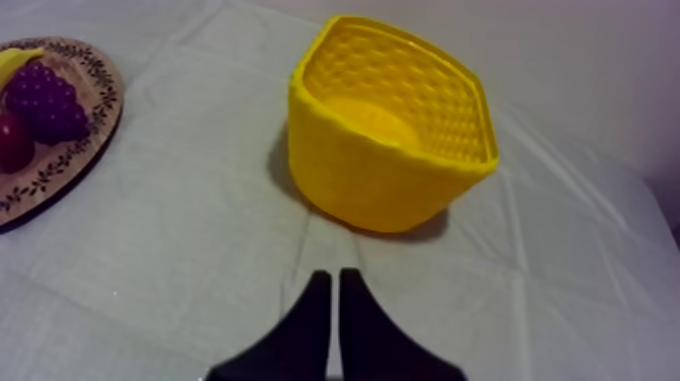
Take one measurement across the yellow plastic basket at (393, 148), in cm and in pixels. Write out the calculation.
Physical span ~ 15.7 cm
Edges: (290, 84), (480, 179)
Apparent span = sqrt((480 - 290)**2 + (179 - 84)**2) = 212 px
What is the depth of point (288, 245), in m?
0.310
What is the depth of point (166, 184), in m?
0.305
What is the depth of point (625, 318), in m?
0.392
